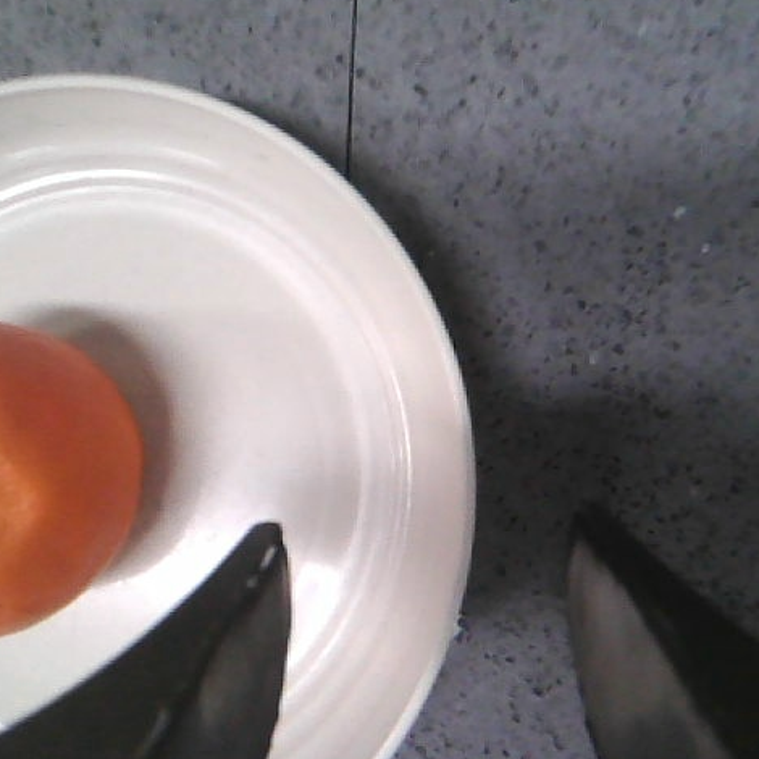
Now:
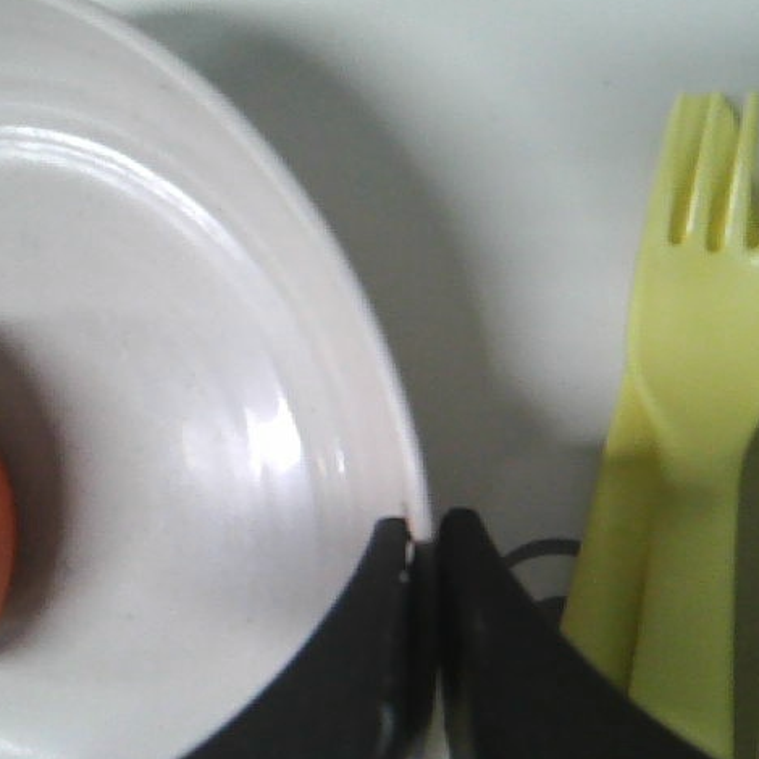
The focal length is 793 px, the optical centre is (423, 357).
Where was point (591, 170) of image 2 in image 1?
out of view
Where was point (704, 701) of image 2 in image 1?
out of view
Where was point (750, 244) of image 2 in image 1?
out of view
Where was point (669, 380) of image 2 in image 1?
out of view
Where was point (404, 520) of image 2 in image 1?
on the gripper
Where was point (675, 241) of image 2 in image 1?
out of view
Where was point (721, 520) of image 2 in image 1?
out of view
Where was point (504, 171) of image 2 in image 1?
out of view
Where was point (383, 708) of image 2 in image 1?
on the gripper
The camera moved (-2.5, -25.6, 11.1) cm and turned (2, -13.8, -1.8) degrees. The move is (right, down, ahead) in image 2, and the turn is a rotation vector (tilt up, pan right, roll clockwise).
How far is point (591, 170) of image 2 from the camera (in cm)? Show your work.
In image 1: out of view, so can't triangulate
Depth: about 14.6 cm
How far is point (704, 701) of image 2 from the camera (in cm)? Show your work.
In image 1: out of view, so can't triangulate
Depth: about 11.9 cm
